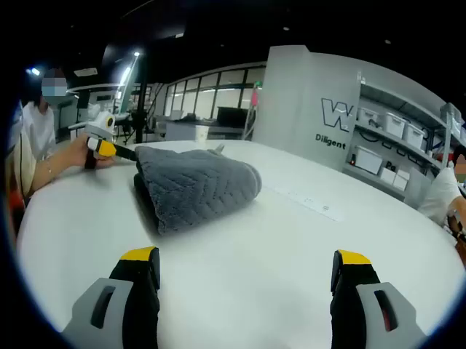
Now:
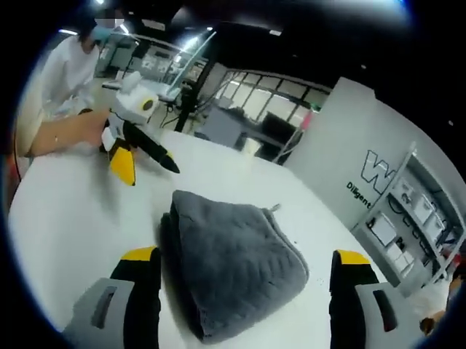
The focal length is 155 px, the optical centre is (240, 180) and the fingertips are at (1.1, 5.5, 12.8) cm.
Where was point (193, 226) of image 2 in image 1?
[150, 165]
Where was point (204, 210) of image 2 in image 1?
[156, 154]
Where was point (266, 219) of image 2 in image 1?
[211, 153]
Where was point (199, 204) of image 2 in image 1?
[152, 152]
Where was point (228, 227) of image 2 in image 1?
[176, 158]
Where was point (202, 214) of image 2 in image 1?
[155, 157]
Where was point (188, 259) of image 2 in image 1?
[150, 182]
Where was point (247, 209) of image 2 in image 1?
[193, 151]
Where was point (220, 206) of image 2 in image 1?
[170, 153]
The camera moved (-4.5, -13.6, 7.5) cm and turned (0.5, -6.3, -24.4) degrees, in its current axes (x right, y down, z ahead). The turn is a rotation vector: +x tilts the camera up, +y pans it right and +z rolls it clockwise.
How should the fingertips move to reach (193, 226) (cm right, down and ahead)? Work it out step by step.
Same point in image 1: (150, 165)
Lens distortion: too large to triangulate
Estimated depth ≈ 16.2 cm
Right of the camera ≈ -5.3 cm
Down from the camera ≈ 5.1 cm
Offset = (right, down, depth) − fingertips = (-5.3, 5.1, 16.2) − (1.1, 5.5, 12.8) = (-6.4, -0.4, 3.4) cm
If I closed now, would that point be between the fingertips? no
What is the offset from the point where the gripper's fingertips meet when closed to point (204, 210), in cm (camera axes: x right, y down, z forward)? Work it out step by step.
Same point in image 1: (156, 154)
Lens distortion: too large to triangulate
Estimated depth ≈ 18.8 cm
Right of the camera ≈ -4.6 cm
Down from the camera ≈ 3.8 cm
Offset = (right, down, depth) − fingertips = (-4.6, 3.8, 18.8) − (1.1, 5.5, 12.8) = (-5.7, -1.7, 6.0) cm
If I closed now, would that point be between the fingertips? no
